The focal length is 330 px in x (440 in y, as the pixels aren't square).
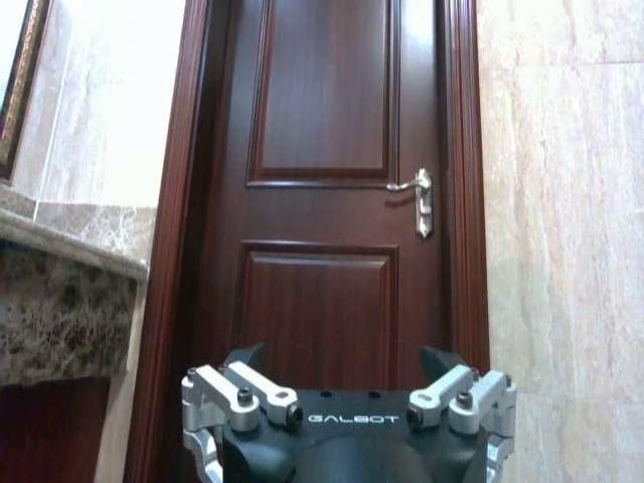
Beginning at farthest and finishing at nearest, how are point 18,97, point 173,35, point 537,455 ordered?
1. point 173,35
2. point 18,97
3. point 537,455

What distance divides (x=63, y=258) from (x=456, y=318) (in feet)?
2.682

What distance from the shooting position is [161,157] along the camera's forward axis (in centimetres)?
90.4

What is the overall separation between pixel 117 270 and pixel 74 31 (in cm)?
67.2

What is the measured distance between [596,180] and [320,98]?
0.725 m

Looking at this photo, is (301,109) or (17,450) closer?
(17,450)

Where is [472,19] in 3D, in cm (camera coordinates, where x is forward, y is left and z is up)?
(84.5, -38.5, 44.6)

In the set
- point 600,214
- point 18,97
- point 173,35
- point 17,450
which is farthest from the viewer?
point 173,35

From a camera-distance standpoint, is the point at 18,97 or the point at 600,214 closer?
the point at 600,214

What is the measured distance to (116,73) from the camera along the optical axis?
95.4cm

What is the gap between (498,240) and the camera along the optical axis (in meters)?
0.755

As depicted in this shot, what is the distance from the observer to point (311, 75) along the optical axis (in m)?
1.009

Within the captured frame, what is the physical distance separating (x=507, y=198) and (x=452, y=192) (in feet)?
0.409

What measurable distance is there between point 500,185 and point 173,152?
0.844 metres

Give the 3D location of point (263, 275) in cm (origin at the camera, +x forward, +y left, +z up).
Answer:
(91.5, 17.6, -6.1)

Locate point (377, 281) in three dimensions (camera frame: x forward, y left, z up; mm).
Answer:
(872, -140, -70)

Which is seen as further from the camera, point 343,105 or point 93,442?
point 343,105

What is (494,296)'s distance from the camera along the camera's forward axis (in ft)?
2.414

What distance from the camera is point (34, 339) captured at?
1.875 feet

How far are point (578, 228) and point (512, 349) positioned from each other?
0.261m

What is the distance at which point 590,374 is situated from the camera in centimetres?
68.2

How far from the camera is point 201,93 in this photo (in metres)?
0.929

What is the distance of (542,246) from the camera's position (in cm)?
74.0
